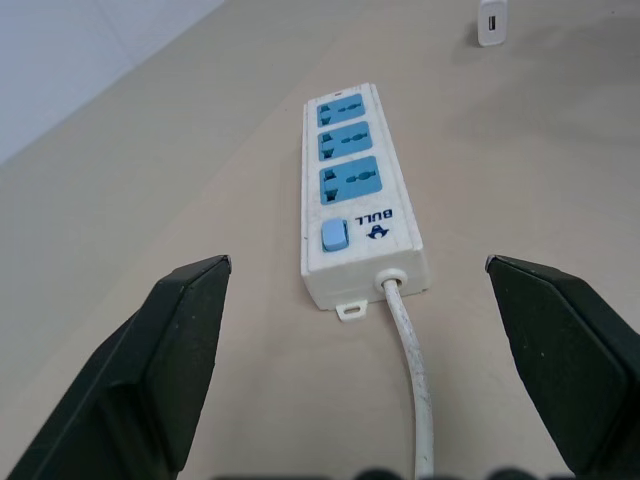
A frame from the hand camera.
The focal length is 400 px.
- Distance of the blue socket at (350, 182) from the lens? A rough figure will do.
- Roughly 8 in.
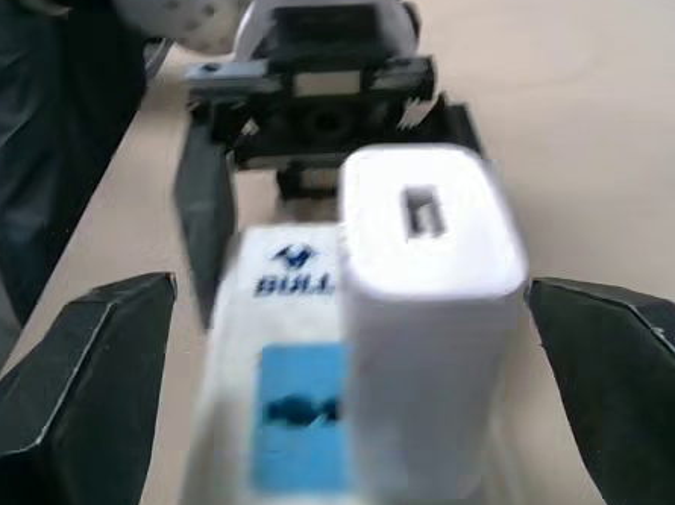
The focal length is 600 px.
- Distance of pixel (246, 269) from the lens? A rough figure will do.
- Roughly 6 in.
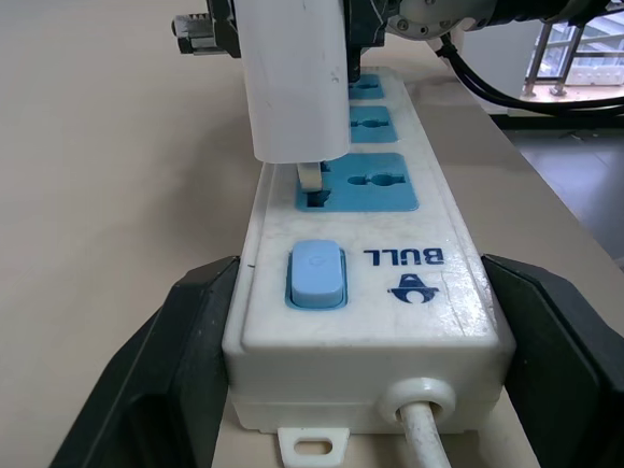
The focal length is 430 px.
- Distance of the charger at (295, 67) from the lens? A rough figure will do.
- Roughly 3 in.
